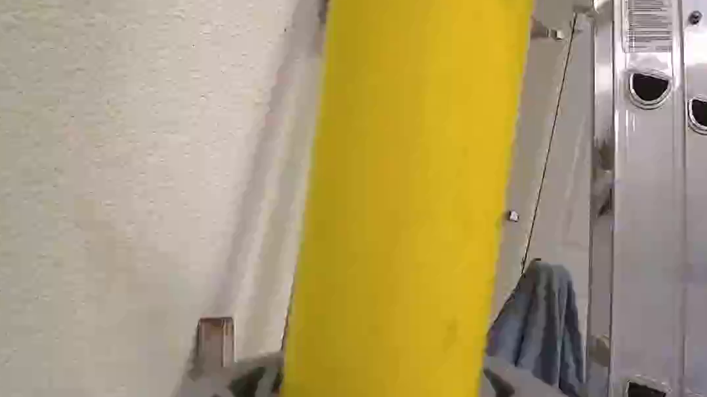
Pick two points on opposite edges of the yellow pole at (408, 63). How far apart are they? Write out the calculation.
Real span: about 2.7 cm
Edges: (326, 53), (521, 78)
Span in pixels = sqrt((521 - 326)^2 + (78 - 53)^2) = 197 px
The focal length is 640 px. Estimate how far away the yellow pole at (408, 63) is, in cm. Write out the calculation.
Depth = focal length * real span / span in pixels = 640 * 2.7 / 197 = 8.8 cm
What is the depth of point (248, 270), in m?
0.489
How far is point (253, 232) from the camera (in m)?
0.486
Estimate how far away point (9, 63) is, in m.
0.242
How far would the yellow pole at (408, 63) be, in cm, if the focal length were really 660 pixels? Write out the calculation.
Depth = focal length * real span / span in pixels = 660 * 2.7 / 197 = 9.0 cm
